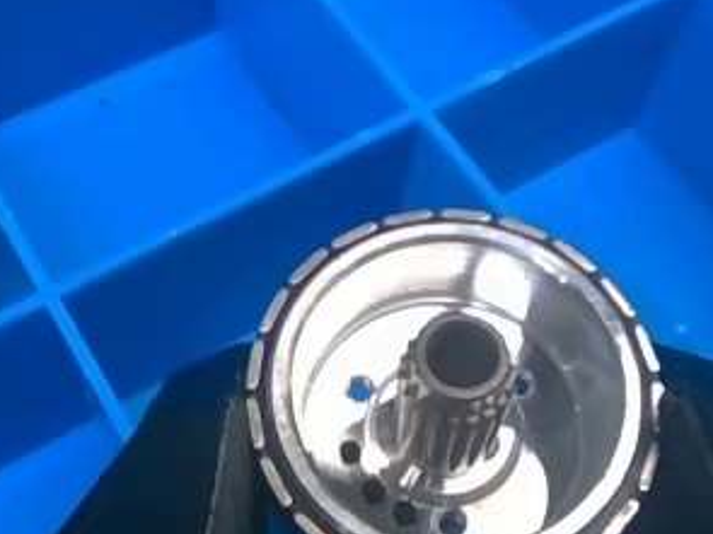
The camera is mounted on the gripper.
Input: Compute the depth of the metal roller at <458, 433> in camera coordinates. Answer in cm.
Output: approx. 8.6 cm
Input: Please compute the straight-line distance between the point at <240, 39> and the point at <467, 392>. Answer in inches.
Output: approx. 3.8 in
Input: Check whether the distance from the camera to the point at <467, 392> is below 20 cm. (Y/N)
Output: Y
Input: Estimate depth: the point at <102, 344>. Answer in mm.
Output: approx. 116 mm
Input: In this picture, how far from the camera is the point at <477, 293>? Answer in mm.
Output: approx. 98 mm
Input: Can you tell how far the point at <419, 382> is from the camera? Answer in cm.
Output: approx. 8.4 cm
